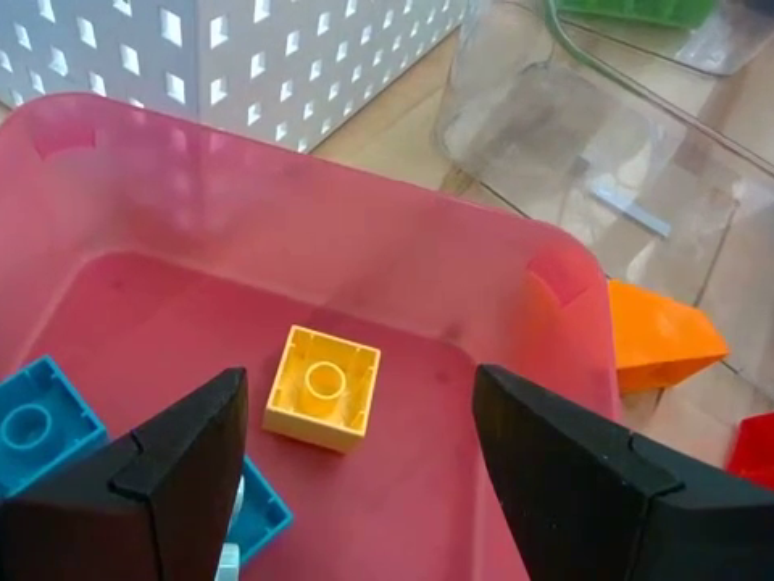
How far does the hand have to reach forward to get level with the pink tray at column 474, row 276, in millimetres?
83 mm.
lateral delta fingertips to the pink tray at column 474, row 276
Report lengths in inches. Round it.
Right 2 in.
